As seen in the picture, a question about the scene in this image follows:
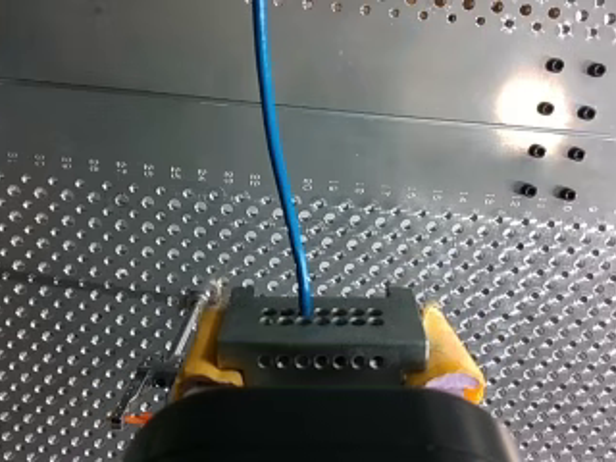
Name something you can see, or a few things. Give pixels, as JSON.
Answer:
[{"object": "grey connector", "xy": [320, 335]}, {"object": "blue cable", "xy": [280, 164]}]

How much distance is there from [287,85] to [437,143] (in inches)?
4.66

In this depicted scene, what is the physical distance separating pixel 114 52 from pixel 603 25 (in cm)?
34.2

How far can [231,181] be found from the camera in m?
0.44

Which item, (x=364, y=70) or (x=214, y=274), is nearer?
(x=364, y=70)

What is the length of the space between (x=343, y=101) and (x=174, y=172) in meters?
0.14

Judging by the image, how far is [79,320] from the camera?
0.47m

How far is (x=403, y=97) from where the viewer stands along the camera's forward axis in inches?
16.62

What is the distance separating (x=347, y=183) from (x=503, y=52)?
143 millimetres

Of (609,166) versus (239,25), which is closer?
(239,25)

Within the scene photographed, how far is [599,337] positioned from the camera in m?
0.48

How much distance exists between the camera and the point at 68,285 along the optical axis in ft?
1.52

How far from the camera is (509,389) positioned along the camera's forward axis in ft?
1.61

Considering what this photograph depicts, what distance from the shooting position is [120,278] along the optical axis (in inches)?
18.20

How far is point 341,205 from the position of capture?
0.45 metres

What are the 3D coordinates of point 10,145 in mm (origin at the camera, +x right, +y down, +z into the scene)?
(-219, -63, 433)

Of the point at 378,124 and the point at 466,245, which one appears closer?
the point at 378,124

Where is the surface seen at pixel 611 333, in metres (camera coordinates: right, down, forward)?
(0.251, 0.085, 0.478)
